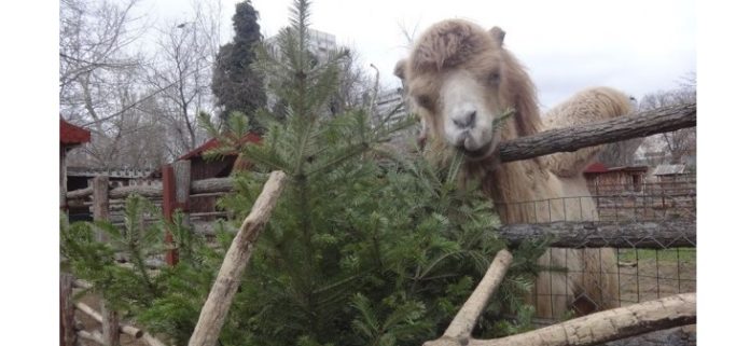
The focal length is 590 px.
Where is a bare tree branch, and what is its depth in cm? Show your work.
Location: (598, 133)
Edges: (495, 152), (695, 113)
Size in pixels = sqrt((695 - 495)^2 + (152 - 113)^2) = 204 px
True size: about 101.2 cm
Depth = focal length * true size / size in pixels = 590 * 101.2 / 204 = 292.7 cm
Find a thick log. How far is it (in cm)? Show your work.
Location: (606, 234)
Edges: (498, 232), (694, 234)
Size in pixels = sqrt((694 - 498)^2 + (234 - 232)^2) = 196 px
True size: about 93.8 cm
Depth = focal length * true size / size in pixels = 590 * 93.8 / 196 = 282.4 cm
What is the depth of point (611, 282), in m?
3.714
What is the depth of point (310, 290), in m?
2.300
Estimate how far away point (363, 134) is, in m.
2.125
